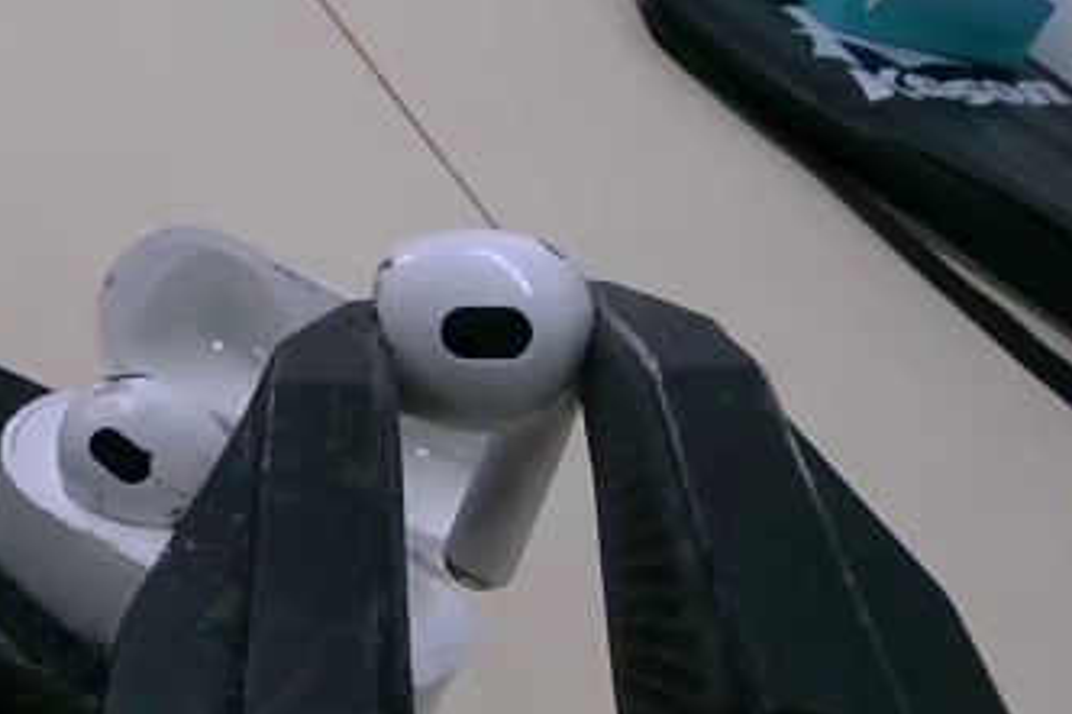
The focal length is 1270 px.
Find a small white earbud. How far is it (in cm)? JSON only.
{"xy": [137, 444], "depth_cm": 12.1}
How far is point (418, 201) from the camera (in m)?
0.448
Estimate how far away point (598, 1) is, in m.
0.677
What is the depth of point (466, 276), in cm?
9.6
